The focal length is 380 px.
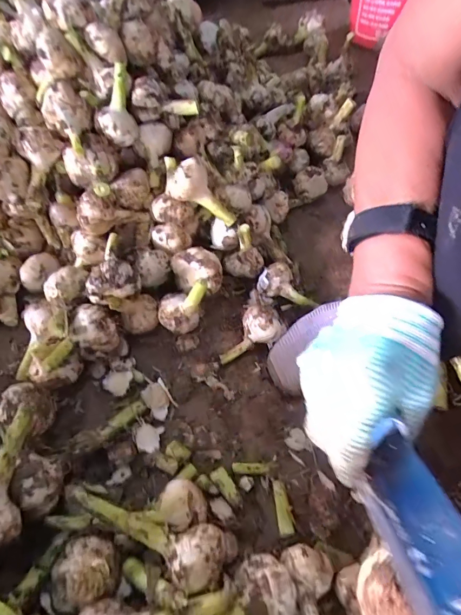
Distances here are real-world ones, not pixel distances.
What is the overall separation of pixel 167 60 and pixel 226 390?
0.46 meters

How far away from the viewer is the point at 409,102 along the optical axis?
0.26 metres

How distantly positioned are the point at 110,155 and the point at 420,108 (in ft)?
1.07

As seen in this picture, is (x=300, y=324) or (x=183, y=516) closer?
(x=183, y=516)

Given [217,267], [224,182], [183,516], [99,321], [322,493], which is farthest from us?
[224,182]

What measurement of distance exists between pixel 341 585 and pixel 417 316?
225 mm

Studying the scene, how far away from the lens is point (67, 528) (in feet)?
1.05

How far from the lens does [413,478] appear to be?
0.19 m

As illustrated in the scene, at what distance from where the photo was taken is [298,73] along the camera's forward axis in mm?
708

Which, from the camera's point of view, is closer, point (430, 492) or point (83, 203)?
point (430, 492)

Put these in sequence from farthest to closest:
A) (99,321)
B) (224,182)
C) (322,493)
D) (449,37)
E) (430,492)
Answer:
1. (224,182)
2. (99,321)
3. (322,493)
4. (449,37)
5. (430,492)

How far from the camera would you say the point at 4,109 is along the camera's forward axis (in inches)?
19.46

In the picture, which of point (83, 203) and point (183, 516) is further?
point (83, 203)

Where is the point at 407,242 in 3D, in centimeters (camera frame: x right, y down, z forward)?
(11.6, -4.3, 24.7)

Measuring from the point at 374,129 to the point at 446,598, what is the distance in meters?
0.28

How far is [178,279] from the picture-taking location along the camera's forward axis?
0.47 metres

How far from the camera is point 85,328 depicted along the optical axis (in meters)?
0.41

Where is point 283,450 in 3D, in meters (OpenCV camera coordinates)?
(0.055, 0.149, 0.393)

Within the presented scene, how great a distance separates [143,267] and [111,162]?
0.414 ft

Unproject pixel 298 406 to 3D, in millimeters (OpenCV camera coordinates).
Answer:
(77, 111, 425)

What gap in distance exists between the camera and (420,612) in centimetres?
16.3

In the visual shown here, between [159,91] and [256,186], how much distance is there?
0.17 meters

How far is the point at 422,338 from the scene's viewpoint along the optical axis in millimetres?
224
